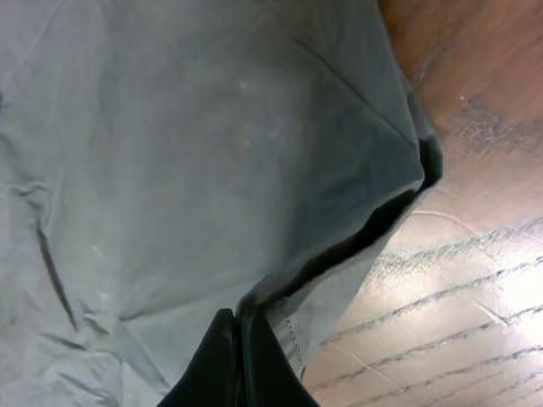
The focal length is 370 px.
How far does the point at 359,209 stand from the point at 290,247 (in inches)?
1.35

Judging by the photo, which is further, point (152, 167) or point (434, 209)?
point (152, 167)

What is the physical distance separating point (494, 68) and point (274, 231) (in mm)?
99

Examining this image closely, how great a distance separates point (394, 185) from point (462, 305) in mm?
60

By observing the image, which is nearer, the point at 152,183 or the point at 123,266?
the point at 152,183

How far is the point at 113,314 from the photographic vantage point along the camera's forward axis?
21.4 centimetres

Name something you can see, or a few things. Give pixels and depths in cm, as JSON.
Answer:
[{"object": "shorts", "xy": [165, 148], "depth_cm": 16.9}]

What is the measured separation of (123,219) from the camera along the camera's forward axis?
19.1 centimetres

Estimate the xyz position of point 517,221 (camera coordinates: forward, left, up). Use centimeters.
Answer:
(14.1, -8.9, -0.6)

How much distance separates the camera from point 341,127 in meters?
0.143

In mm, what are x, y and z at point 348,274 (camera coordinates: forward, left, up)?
(166, -34, -31)

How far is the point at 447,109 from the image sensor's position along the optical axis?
0.137 meters

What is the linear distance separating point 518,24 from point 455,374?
0.142 meters

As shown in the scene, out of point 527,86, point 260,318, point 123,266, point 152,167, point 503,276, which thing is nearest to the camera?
point 260,318

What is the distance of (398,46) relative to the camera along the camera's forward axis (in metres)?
0.136

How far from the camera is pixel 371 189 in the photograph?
14.7cm

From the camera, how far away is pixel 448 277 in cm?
15.7

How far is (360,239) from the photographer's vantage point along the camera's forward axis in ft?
0.510
